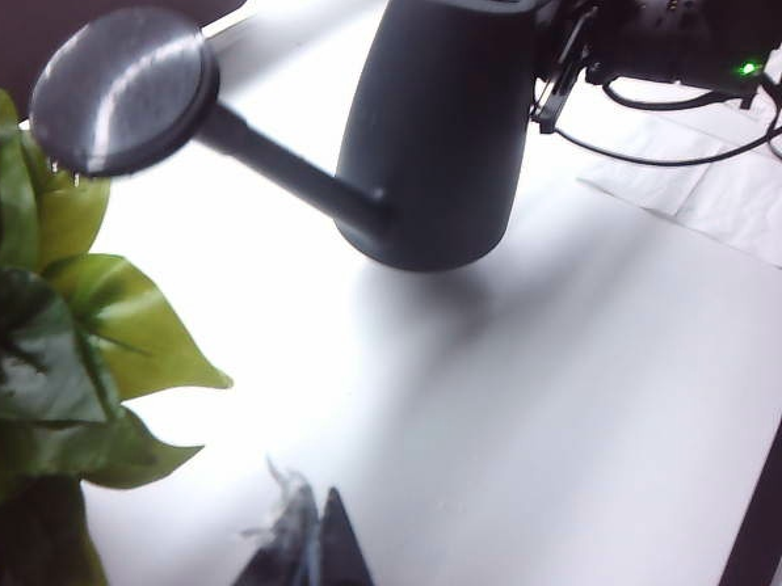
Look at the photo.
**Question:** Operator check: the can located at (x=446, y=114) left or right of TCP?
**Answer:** right

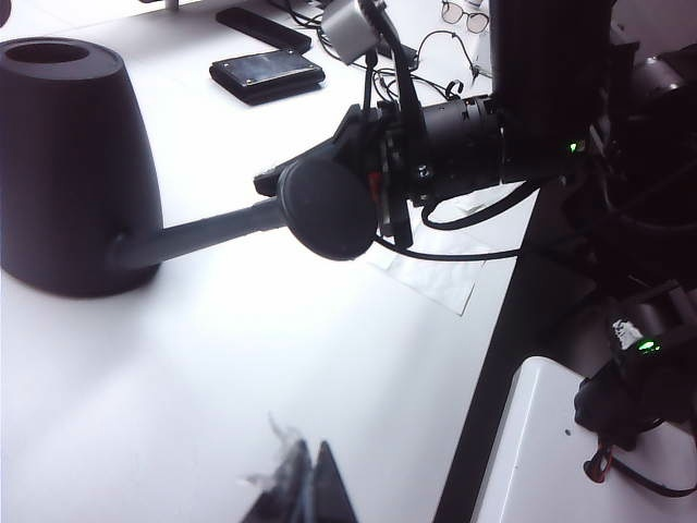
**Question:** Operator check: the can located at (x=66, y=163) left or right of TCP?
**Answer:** left

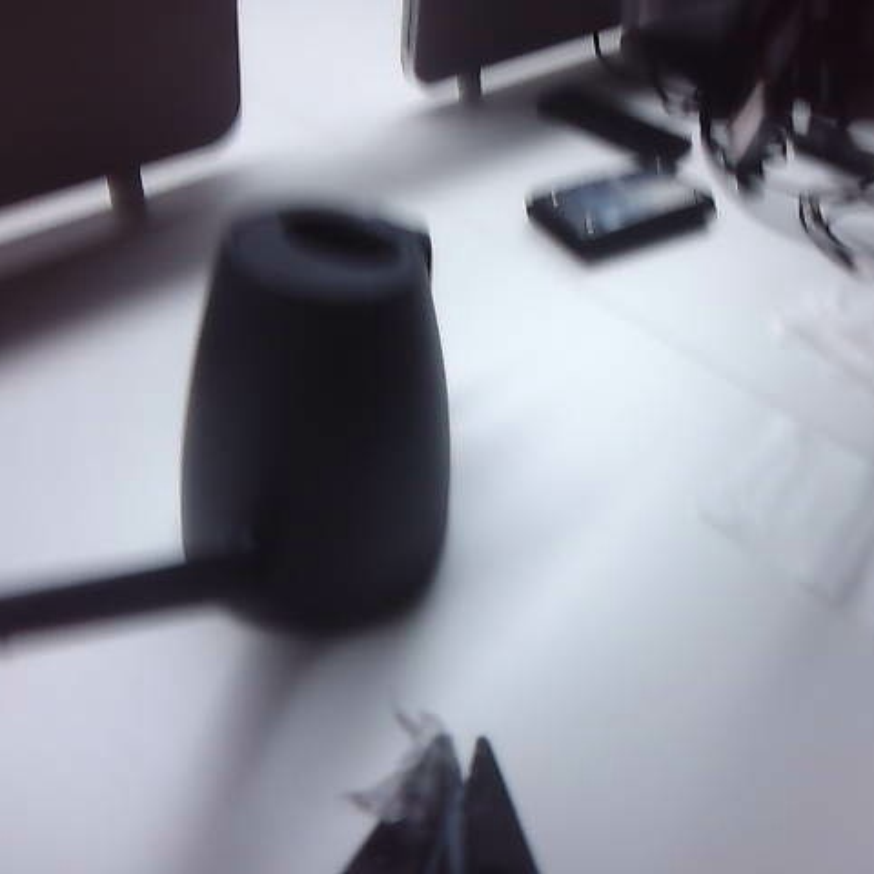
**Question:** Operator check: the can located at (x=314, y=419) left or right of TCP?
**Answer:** left

